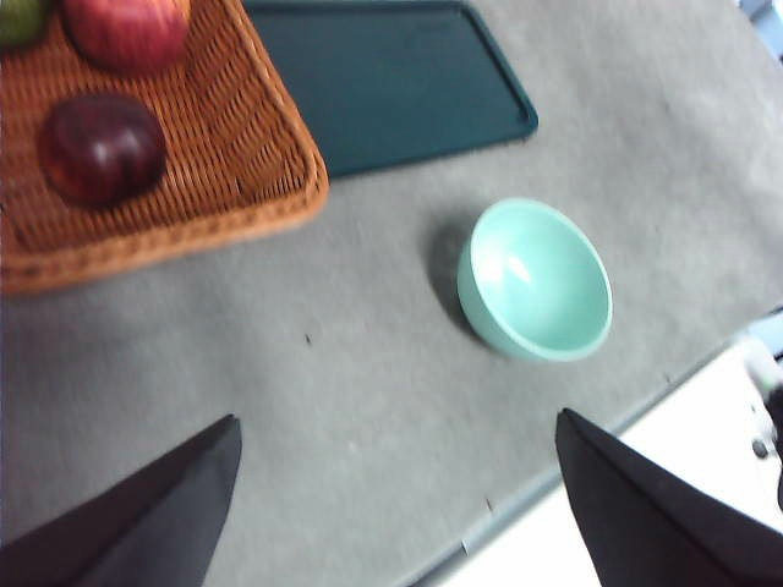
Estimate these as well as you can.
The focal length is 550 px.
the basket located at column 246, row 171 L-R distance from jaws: left: 4 in
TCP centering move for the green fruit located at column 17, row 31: left: 8 in / up: 4 in
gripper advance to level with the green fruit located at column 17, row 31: 9 in
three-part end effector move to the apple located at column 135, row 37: left: 6 in / up: 4 in / forward: 10 in
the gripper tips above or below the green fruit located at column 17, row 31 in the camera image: below
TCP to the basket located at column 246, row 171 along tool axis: 10 in
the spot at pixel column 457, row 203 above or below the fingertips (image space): above
